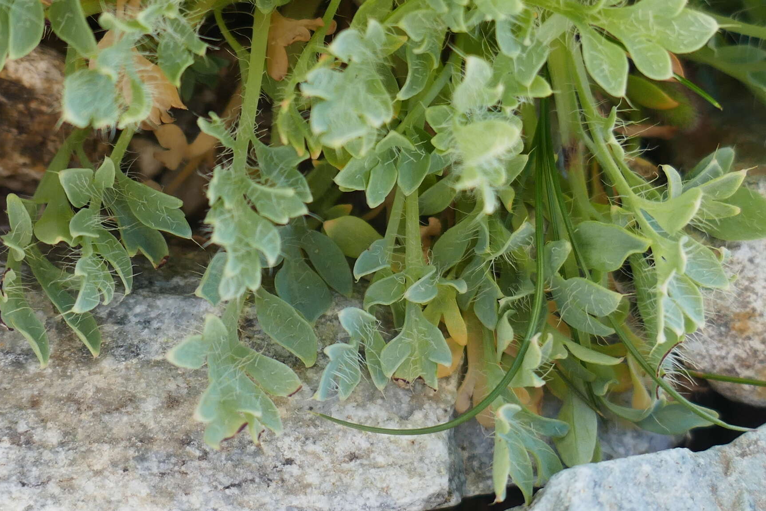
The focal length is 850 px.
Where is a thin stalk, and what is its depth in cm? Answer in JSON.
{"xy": [250, 88], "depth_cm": 14.5}
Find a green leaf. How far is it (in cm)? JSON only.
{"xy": [233, 382], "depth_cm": 12.9}
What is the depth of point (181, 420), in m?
0.148
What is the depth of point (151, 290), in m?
0.162
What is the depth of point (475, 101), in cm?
12.2
